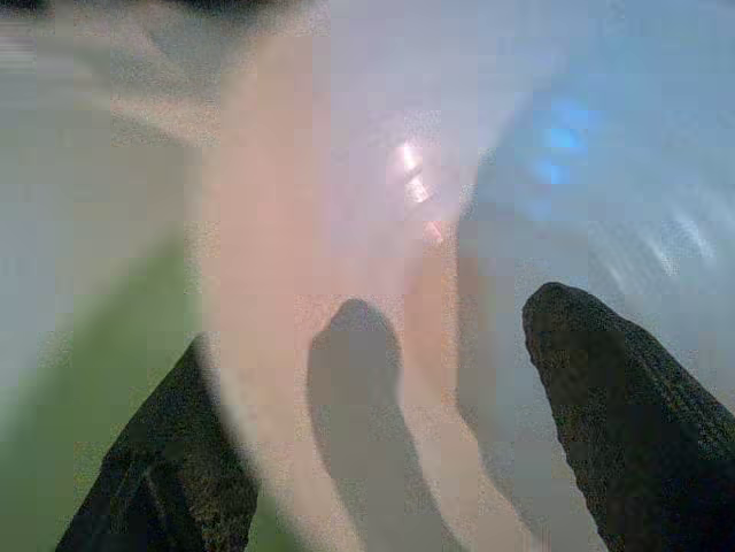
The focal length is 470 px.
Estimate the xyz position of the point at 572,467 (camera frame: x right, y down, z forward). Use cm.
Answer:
(3.5, 3.3, 8.1)

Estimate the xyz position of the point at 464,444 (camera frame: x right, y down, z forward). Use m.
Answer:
(0.024, 0.043, 0.118)

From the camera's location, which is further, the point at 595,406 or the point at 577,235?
the point at 577,235

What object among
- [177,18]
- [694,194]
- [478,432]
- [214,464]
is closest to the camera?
[214,464]

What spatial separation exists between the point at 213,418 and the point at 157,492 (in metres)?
0.01

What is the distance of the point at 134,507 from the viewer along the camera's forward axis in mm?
58

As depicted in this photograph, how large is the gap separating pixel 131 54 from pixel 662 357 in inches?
11.97

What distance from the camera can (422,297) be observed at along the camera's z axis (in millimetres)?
141

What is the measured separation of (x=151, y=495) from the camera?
6.0 cm

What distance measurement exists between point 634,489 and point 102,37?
0.33 metres

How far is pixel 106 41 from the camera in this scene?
0.27 metres

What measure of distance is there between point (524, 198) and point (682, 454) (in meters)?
0.11

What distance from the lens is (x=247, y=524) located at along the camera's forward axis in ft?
0.25

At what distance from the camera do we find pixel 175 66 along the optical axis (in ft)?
0.89

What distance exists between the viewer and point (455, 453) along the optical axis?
0.12 metres

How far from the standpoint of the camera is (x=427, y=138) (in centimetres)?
14.6

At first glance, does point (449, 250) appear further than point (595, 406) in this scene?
Yes
